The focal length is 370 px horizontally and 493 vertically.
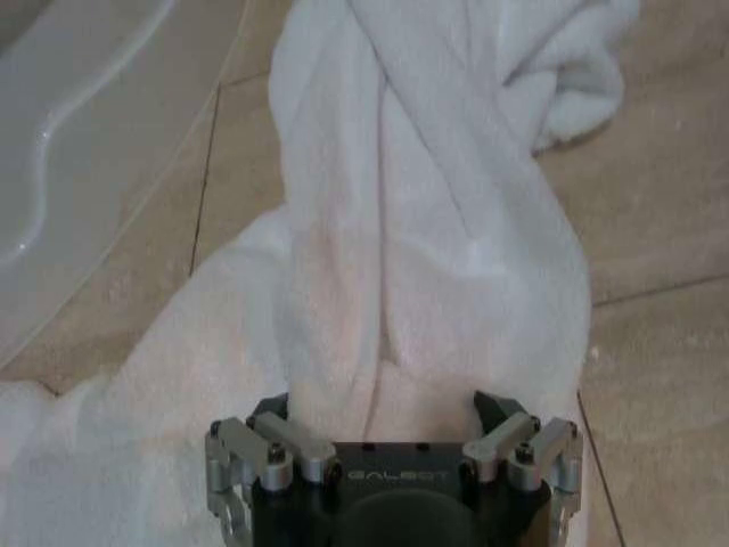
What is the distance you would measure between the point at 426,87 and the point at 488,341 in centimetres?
11.3

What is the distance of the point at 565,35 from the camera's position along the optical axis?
248mm

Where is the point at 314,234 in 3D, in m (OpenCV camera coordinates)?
(-0.031, -0.021, 0.225)

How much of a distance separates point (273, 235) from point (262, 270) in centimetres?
3.0

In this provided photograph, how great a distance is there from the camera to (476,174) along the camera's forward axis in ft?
0.671

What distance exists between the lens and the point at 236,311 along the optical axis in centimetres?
23.6

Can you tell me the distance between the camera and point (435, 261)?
0.751ft

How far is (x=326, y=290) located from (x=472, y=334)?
8.5 cm

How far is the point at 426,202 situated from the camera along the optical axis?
23.4 cm

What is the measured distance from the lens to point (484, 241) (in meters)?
0.230

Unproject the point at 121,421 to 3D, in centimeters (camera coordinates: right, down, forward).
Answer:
(-14.7, 6.3, 22.2)

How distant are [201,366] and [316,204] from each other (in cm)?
10.1

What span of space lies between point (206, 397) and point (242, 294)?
5.2 cm

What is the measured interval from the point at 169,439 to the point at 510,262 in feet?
0.710

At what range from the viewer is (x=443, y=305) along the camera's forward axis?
21.9cm

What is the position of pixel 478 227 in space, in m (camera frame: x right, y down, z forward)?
(0.068, -0.024, 0.228)

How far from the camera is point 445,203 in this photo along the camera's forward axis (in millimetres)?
234

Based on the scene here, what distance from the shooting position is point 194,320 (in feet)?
0.770
